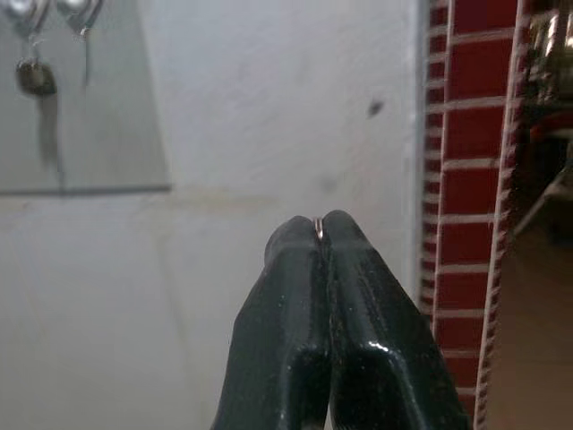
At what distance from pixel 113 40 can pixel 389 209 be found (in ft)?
1.086

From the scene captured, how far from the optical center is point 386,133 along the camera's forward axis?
34.5 centimetres

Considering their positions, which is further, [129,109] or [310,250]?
[129,109]

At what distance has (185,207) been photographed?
1.361 ft

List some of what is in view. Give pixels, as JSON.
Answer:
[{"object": "thin key ring", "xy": [317, 227]}]

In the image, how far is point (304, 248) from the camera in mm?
75

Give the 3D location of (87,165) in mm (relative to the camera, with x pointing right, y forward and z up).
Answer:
(-233, 420, 52)

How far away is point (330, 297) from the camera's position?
0.067 metres

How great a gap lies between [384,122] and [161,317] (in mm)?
372

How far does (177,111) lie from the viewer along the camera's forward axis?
0.378m

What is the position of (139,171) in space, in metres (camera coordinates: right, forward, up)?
(-0.167, 0.410, 0.043)

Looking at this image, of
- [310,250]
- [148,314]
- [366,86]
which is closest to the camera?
[310,250]

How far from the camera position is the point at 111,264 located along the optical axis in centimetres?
46.5

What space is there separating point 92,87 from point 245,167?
18.7 centimetres

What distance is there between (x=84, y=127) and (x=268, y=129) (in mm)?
213

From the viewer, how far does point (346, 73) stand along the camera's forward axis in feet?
1.102

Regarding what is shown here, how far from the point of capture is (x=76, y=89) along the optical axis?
389 mm

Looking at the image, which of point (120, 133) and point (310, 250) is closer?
point (310, 250)
